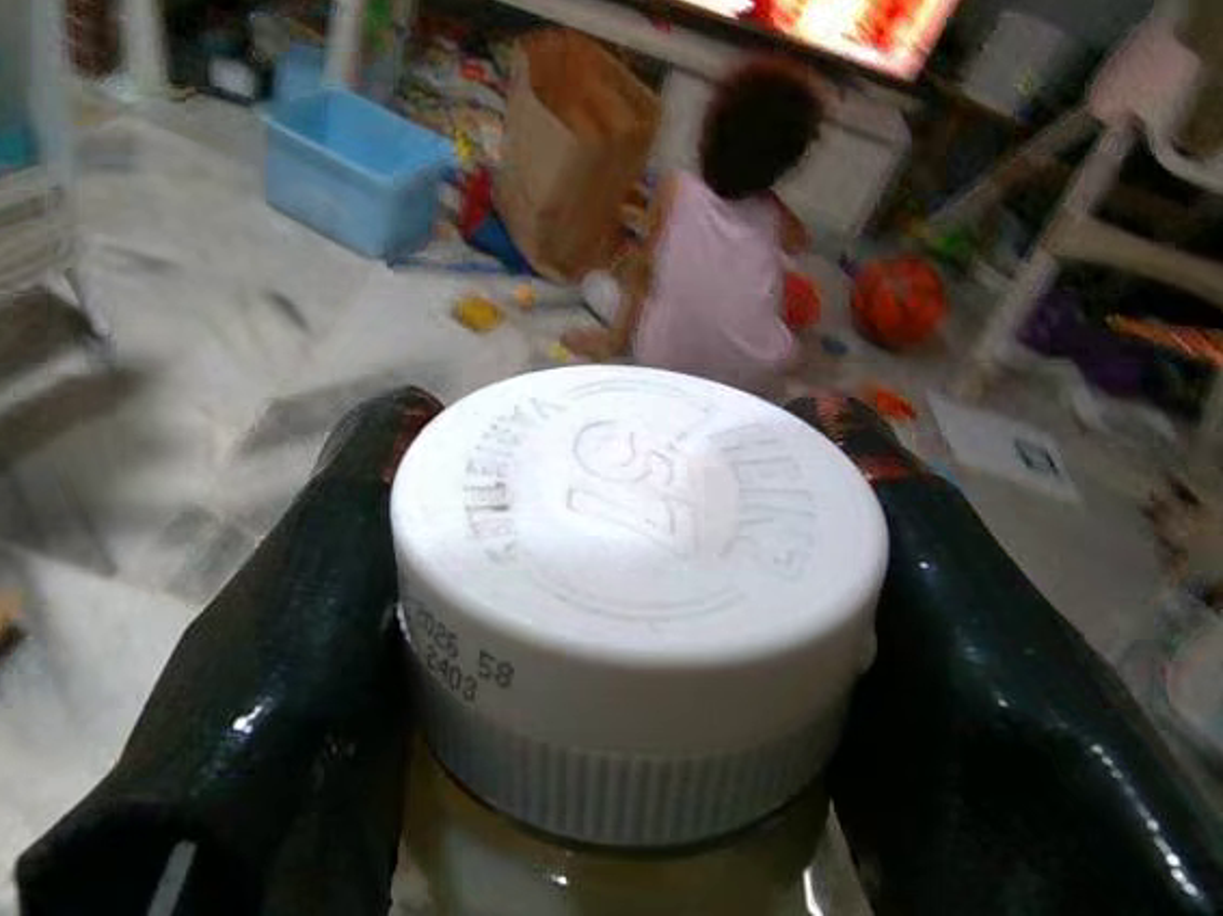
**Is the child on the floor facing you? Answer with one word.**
No

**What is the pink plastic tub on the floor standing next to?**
The tub is light blue, beside a brown paper bag.

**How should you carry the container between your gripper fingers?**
Keep it upright with a steady grip.

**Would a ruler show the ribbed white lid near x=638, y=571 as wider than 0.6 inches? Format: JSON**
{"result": true}

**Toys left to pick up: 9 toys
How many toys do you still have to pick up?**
9 toys

